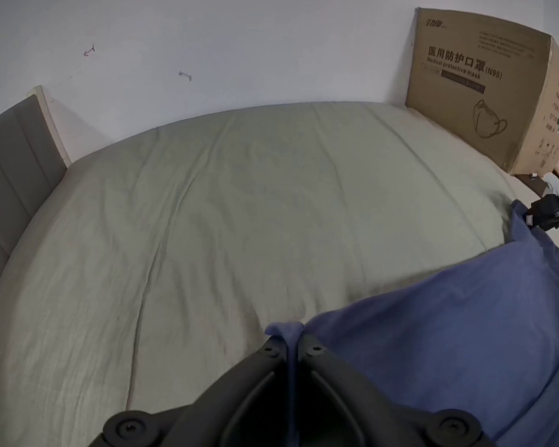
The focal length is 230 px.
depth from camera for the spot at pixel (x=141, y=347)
It's 0.194 m away.
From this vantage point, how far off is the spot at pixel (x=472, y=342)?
It's roughly 0.151 m from the lens.
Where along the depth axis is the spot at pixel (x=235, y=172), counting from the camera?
I'd say 0.422 m.
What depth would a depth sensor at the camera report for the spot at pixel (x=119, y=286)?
The spot at pixel (x=119, y=286) sits about 0.251 m away.
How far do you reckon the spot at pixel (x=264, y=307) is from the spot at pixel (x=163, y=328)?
~0.116 m
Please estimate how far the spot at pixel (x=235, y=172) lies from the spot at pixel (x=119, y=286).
approx 0.279 m
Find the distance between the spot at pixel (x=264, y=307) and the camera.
The spot at pixel (x=264, y=307) sits about 0.226 m away.
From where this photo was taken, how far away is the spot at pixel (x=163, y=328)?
The camera is 0.211 m from the spot at pixel (x=163, y=328).
